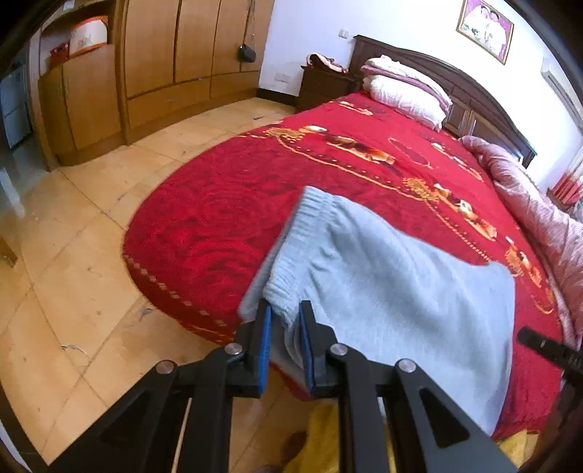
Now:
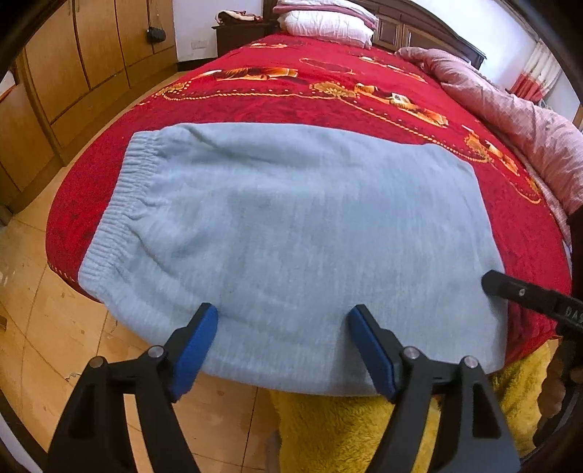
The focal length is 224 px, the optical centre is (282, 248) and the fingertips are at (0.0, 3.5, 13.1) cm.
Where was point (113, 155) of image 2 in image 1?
[236, 186]
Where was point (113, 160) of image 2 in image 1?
[238, 192]
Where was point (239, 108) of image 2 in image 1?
[359, 192]
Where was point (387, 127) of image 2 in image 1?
[456, 241]
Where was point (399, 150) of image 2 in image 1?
[474, 273]
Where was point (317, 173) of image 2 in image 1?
[430, 289]
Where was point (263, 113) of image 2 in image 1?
[378, 206]
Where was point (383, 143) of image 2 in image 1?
[464, 268]
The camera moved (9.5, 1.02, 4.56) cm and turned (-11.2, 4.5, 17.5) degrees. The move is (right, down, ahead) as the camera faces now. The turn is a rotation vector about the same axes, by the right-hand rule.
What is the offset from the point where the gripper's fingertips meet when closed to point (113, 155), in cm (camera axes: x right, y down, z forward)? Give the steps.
Match in image 1: (236, 186)
Lens distortion: too large to triangulate
Depth by eye ~ 18.3 cm
Right of the camera ~ -19.2 cm
Down from the camera ~ -10.6 cm
From the fingertips = (right, down, depth) - fingertips = (-19.2, -10.6, 18.3) - (0.0, 3.5, 13.1) = (-19.2, -14.1, 5.2) cm
Would the fingertips close on that exact spot? no
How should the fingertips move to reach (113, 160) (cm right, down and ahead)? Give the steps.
Match in image 1: (238, 192)
Lens distortion: too large to triangulate
Depth by eye ~ 17.8 cm
Right of the camera ~ -18.4 cm
Down from the camera ~ -9.6 cm
From the fingertips = (right, down, depth) - fingertips = (-18.4, -9.6, 17.8) - (0.0, 3.5, 13.1) = (-18.4, -13.1, 4.7) cm
Would the fingertips close on that exact spot? no
